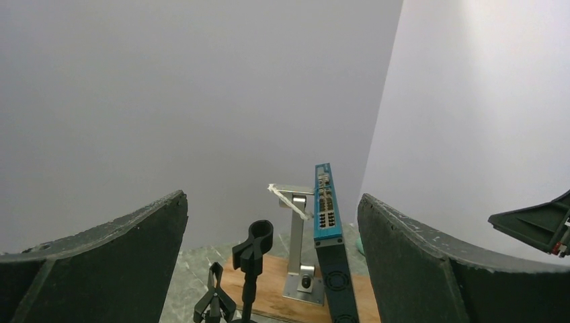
additional distance point [457, 223] beyond point [36, 210] ... 8.7 inches
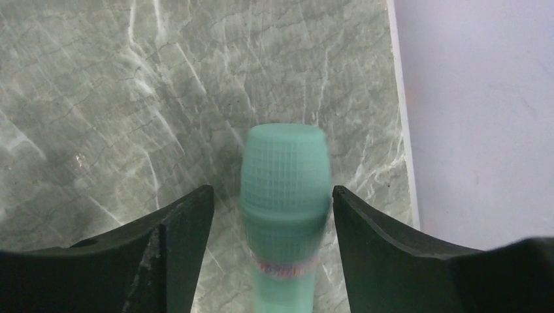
additional distance point [385, 23] beyond point [89, 145] ... 1.8 inches
